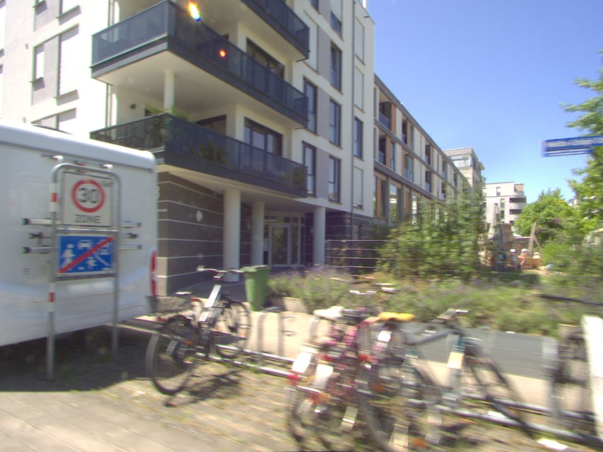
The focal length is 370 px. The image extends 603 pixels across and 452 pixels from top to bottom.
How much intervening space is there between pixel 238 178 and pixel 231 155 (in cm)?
167

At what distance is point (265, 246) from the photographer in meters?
20.3

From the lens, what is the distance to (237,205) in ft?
43.1

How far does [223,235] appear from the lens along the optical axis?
47.8ft

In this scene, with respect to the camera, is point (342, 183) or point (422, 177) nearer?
point (342, 183)

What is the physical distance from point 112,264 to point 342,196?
15.8 metres

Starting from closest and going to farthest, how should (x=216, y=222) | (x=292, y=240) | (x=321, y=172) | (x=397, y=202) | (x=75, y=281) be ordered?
(x=75, y=281) < (x=216, y=222) < (x=321, y=172) < (x=292, y=240) < (x=397, y=202)

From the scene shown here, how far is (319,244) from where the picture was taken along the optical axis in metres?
17.8

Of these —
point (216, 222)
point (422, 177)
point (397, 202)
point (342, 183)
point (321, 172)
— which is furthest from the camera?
point (422, 177)

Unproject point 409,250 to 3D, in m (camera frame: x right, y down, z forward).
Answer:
(2.43, 0.52, 8.19)

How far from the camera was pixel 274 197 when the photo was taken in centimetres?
1485

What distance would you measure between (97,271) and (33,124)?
1921 millimetres

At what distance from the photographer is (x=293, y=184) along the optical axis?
1431 cm

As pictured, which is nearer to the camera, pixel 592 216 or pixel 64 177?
pixel 64 177

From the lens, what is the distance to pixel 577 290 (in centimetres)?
641

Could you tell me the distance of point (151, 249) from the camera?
5625 millimetres

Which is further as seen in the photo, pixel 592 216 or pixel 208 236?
pixel 592 216

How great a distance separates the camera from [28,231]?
4.32 meters

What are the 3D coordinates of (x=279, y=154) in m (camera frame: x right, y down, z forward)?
(-0.90, -2.86, 15.59)

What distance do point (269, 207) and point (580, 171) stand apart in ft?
43.1

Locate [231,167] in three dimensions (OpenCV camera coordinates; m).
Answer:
(-2.15, -1.76, 11.56)

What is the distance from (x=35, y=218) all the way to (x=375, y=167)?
918 inches

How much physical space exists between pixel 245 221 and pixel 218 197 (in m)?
3.60
